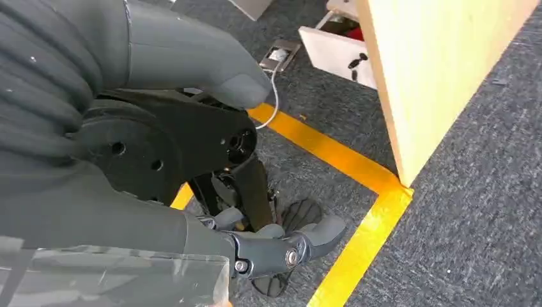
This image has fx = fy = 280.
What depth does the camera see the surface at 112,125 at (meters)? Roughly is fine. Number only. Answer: 0.18
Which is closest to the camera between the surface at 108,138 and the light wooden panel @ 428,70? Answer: surface at 108,138
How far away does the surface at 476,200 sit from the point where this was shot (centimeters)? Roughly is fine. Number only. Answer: 55
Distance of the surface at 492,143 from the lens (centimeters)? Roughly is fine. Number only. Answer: 57
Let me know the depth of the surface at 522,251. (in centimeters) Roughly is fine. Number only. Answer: 49
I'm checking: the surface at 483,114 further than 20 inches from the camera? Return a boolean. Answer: True
